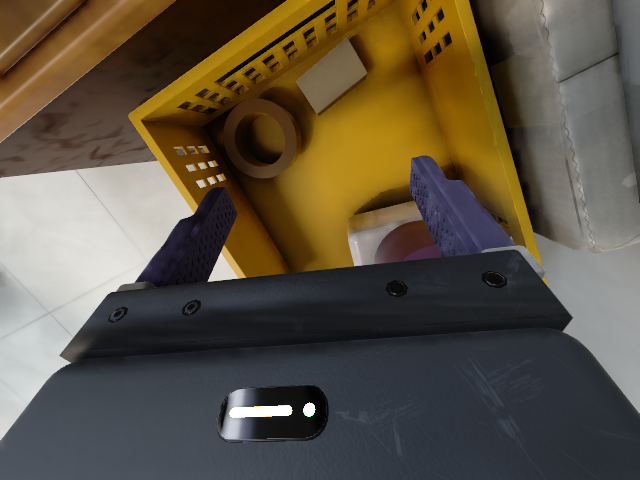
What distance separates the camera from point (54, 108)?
19.1 centimetres

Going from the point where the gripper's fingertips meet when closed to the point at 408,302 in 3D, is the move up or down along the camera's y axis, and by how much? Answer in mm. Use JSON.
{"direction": "down", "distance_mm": 43}

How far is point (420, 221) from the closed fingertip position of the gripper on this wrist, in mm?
131

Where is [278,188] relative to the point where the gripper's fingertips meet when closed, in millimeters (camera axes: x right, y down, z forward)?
(-49, -33, 170)

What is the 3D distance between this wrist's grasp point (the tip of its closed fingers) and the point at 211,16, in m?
0.152

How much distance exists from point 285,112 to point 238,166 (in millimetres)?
74

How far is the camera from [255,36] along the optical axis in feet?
0.600

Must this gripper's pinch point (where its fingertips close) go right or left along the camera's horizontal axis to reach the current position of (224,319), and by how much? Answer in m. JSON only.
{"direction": "left", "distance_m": 0.021}

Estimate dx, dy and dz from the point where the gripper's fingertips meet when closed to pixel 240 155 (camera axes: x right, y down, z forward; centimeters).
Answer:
(-8.2, -5.9, 12.6)

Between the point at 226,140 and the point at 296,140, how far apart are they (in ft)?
0.239

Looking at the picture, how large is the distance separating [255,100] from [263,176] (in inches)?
2.85

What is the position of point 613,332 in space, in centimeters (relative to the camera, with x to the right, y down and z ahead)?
(71.9, 22.7, 64.5)

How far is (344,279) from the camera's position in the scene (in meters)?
0.065

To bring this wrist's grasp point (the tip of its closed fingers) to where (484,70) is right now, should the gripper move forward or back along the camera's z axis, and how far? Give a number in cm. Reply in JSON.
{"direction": "forward", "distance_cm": 3.0}

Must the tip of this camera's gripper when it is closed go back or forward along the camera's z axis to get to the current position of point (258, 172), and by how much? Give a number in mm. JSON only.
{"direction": "forward", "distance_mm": 130}

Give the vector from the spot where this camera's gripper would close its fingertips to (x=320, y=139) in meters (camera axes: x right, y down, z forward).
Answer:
(0.002, -0.084, 0.147)

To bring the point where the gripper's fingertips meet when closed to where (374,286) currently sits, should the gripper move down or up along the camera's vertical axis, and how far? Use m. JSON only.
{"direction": "down", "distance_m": 0.040}

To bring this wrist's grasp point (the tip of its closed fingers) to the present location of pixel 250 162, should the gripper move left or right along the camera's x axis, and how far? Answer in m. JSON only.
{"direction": "left", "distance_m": 0.073}

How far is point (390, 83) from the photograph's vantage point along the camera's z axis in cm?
27.3

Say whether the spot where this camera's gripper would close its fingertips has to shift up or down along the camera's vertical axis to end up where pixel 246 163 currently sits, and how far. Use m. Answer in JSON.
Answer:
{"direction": "up", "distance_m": 0.051}
